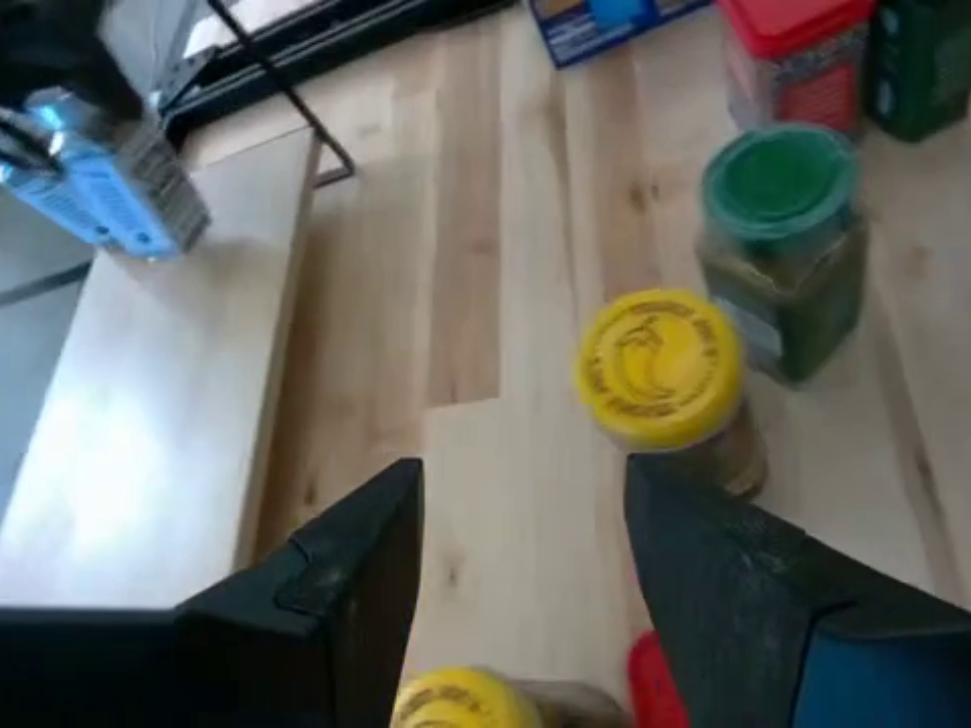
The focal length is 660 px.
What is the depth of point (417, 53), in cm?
51.4
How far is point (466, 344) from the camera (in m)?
0.366
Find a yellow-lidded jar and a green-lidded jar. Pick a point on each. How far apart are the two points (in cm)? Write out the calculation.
Yellow-lidded jar: pixel (660, 356), depth ~ 19.1 cm
Green-lidded jar: pixel (781, 243), depth ~ 19.7 cm
Difference across the image ~ 5.2 cm
Depth difference = 19.7 - 19.1 = 0.6 cm
Total distance = sqrt(difference across the image**2 + depth difference**2) = sqrt(5.2**2 + 0.6**2) = 5.2 cm
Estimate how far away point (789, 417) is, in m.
0.273
